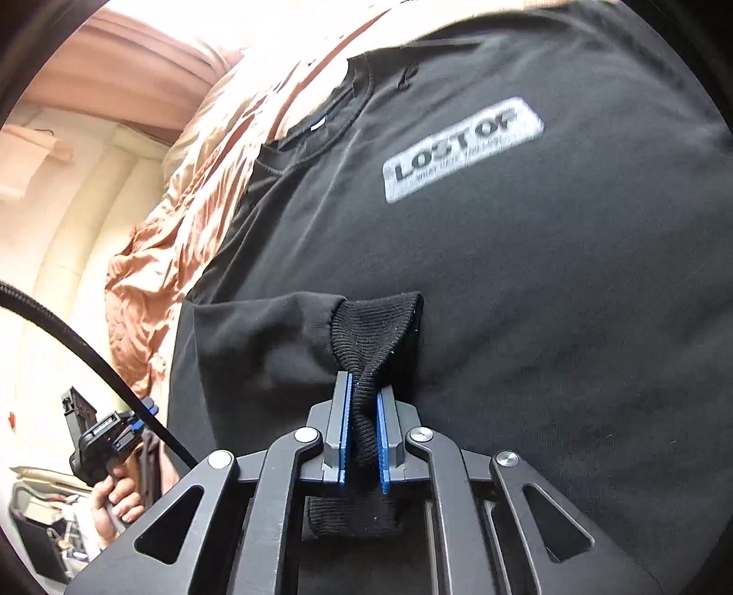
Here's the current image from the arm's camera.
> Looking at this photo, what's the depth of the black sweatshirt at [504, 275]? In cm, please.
about 11 cm
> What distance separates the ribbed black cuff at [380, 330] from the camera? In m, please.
about 0.12 m
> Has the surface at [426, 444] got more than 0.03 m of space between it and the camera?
yes
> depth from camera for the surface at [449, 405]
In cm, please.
about 11 cm
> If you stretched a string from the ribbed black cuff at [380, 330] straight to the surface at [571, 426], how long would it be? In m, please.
about 0.09 m
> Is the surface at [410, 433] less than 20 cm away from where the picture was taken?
yes
